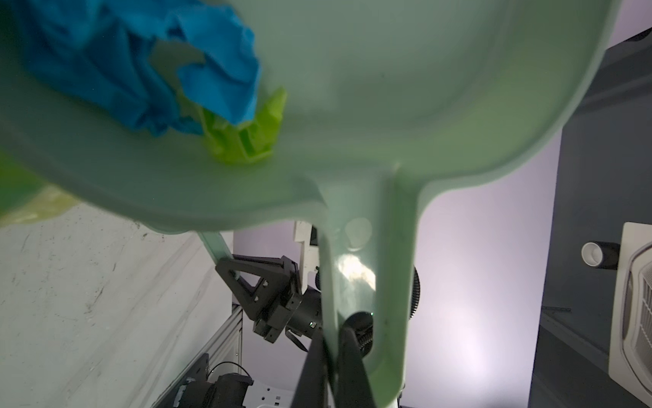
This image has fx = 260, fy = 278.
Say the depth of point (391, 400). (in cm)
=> 9.1 cm
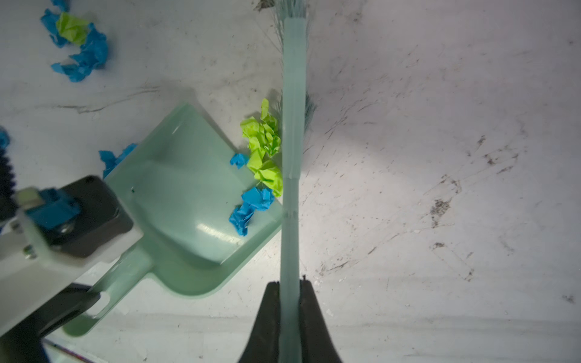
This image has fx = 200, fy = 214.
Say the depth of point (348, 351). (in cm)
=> 22.8 cm
